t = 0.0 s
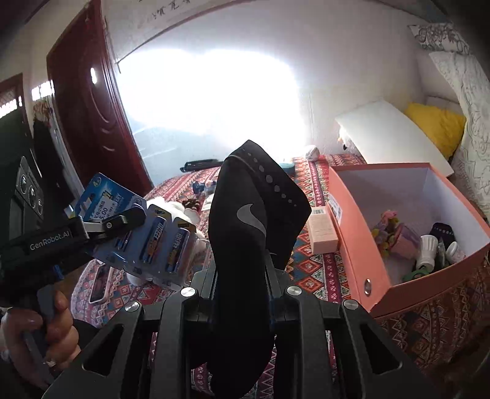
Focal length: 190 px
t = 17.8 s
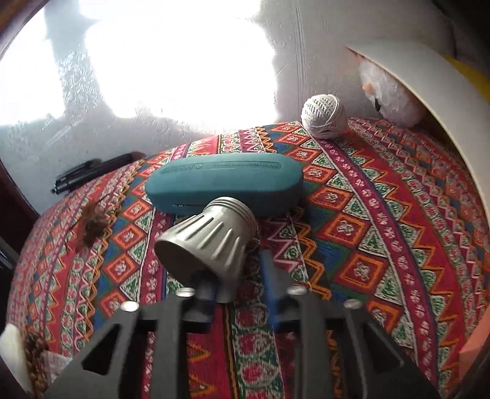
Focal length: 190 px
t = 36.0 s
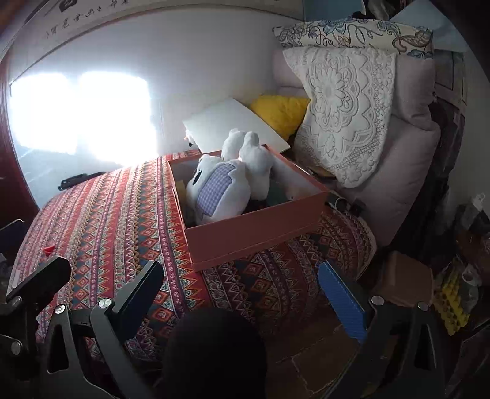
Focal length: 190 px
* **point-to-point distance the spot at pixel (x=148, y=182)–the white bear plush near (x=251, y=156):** 19.7in.
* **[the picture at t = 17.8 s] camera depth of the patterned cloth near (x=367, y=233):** 5.2in.
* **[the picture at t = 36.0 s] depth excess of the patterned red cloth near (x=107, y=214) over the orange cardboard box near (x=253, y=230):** 6.6in.
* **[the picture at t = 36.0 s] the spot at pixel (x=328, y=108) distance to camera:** 23.7in.
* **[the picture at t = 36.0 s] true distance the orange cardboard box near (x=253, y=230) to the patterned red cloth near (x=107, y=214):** 20.7in.
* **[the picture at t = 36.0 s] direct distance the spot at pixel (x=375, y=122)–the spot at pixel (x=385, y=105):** 3.0in.
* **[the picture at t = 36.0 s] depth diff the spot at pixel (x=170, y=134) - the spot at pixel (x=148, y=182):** 9.4in.
